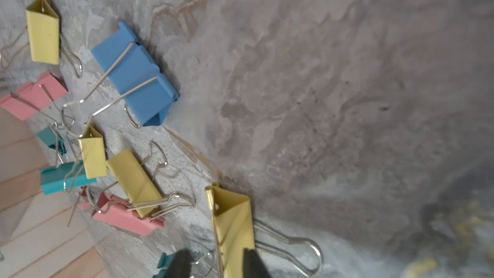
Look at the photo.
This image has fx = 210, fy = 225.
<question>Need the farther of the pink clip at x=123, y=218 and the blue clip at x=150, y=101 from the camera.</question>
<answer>I think the pink clip.</answer>
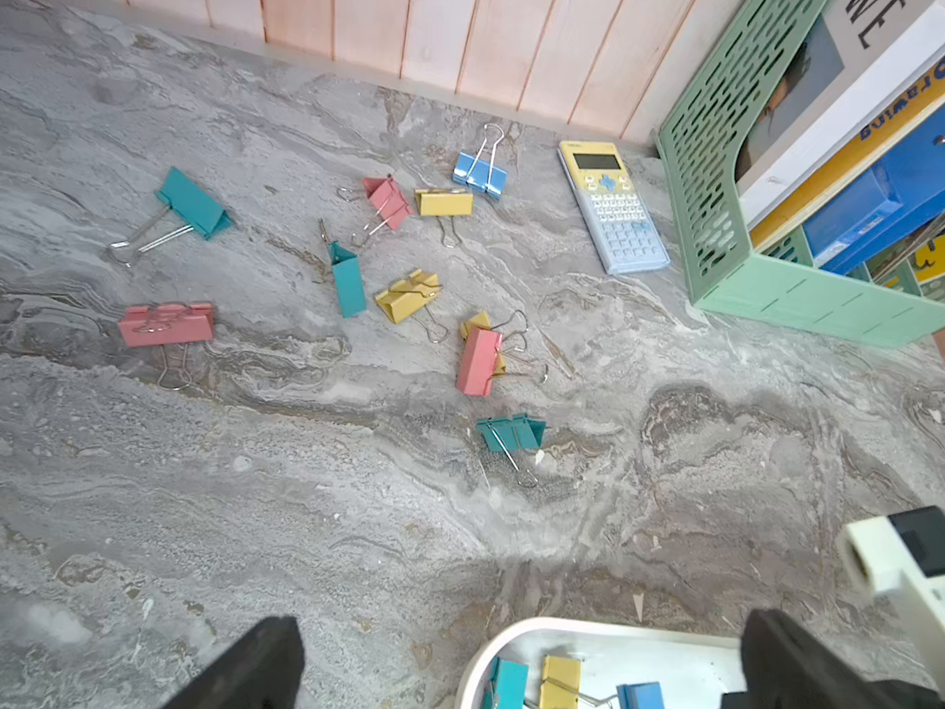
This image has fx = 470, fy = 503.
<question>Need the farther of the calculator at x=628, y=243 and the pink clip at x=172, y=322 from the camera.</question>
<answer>I think the calculator.</answer>
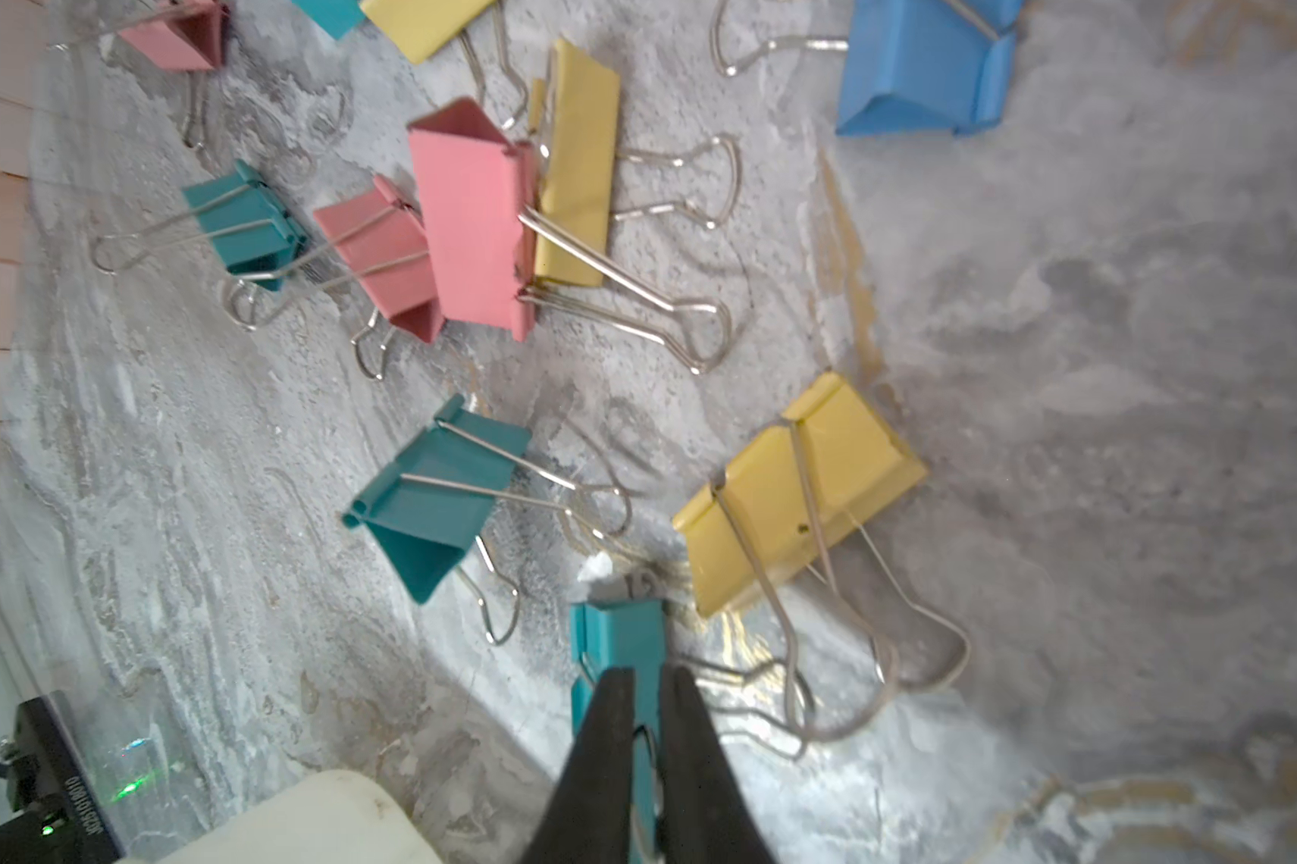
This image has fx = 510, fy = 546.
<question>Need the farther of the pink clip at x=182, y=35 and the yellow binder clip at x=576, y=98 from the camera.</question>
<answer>I think the pink clip.</answer>
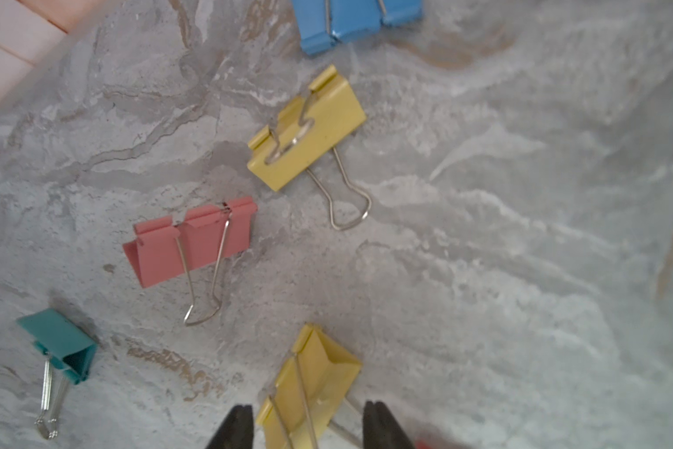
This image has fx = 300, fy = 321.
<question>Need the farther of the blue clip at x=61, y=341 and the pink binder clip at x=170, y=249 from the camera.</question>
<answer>I think the blue clip.</answer>
